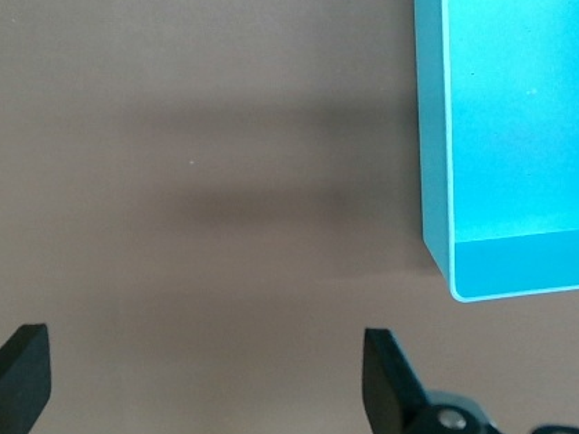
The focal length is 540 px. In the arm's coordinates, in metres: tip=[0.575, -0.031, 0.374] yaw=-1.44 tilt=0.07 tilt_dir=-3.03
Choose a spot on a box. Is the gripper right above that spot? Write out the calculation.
Box: at (429, 119)
Going straight down, the gripper lands at: (232, 136)
Error right in the image ≈ 0.179 m
Error up in the image ≈ 0.022 m
Image right, in the arm's axes = (cos(yaw), sin(yaw)) = (cos(-1.44), sin(-1.44)) = (0.130, -0.991)
Image up, in the arm's axes = (-sin(yaw), cos(yaw)) = (0.991, 0.130)
Move = error right × image right + error up × image up = 0.179 × (0.130, -0.991) + 0.022 × (0.991, 0.130) = (0.045, -0.175) m
Target = tip + move = (0.575, -0.031) + (0.045, -0.175) = (0.620, -0.206) m
Distance to move = √(0.045² + (-0.175)²) = 0.181 m
Lined up (within 0.02 m)? 0.181 ≥ 0.02, so no
